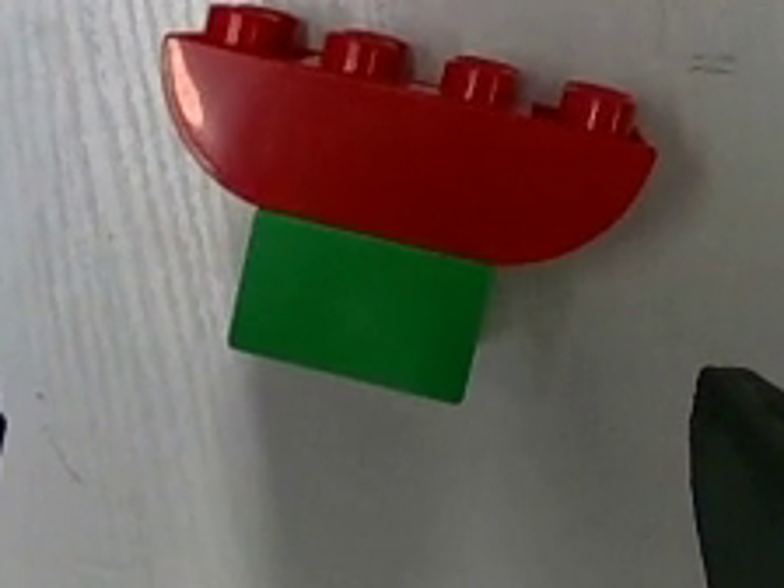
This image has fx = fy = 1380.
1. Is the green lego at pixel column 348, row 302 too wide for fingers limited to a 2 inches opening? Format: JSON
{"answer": false}
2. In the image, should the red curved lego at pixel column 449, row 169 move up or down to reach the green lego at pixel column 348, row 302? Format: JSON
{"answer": "down"}
